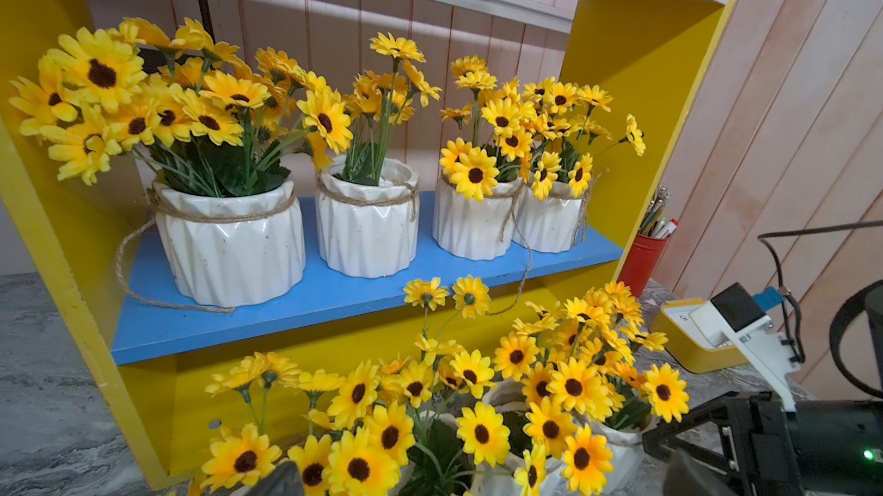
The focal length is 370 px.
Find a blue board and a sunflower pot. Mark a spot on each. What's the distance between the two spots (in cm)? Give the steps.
Blue board: pixel (157, 332), depth ≈ 24.1 cm
Sunflower pot: pixel (236, 264), depth ≈ 25.1 cm
Offset in the image plane ≈ 6.2 cm
Depth offset = 25.1 - 24.1 = 1.0 cm
Straight-line distance = √(offset in the image plane² + depth offset²) = √(6.2² + 1.0²) = 6.3 cm
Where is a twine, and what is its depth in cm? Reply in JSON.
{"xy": [157, 203], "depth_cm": 24.4}
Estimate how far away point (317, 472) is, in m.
0.204
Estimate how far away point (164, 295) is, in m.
0.264
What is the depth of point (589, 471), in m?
0.222
